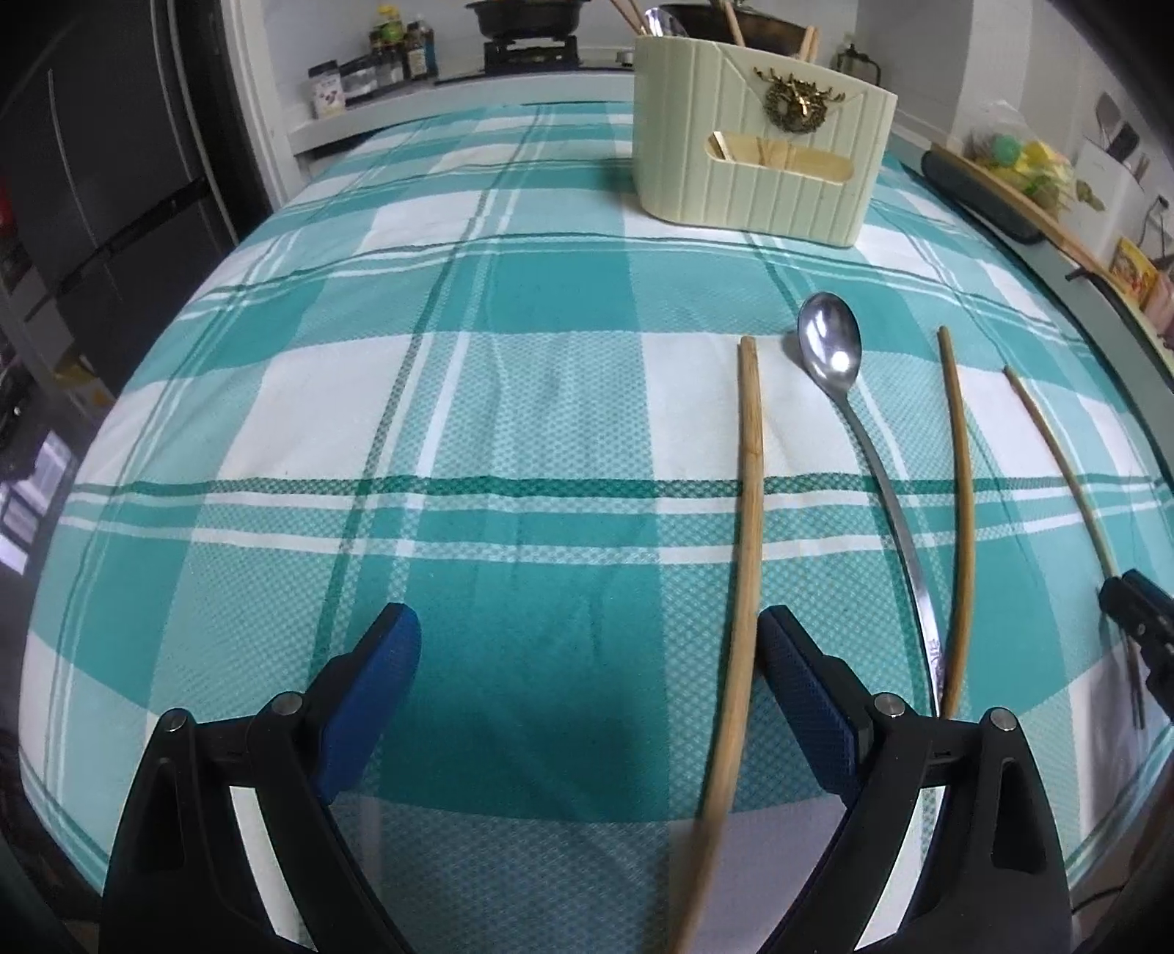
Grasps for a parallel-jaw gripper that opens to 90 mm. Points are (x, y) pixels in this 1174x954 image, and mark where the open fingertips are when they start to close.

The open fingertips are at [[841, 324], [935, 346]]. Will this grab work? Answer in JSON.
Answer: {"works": false, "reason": "misses"}

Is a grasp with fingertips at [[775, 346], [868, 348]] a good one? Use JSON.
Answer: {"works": true}

